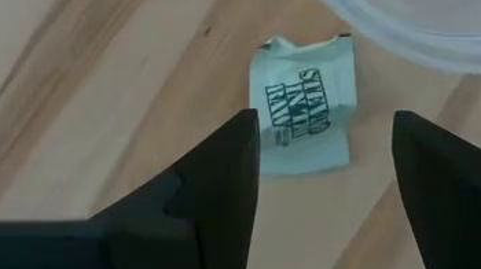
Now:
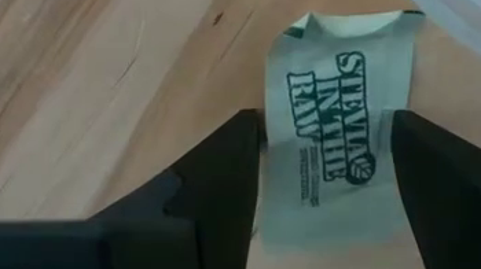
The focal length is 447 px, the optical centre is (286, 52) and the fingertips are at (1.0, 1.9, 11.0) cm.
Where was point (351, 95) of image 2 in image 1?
[313, 94]
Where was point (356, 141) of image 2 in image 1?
[320, 123]
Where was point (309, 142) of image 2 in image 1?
[282, 127]
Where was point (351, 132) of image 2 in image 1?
[315, 119]
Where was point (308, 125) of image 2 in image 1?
[281, 117]
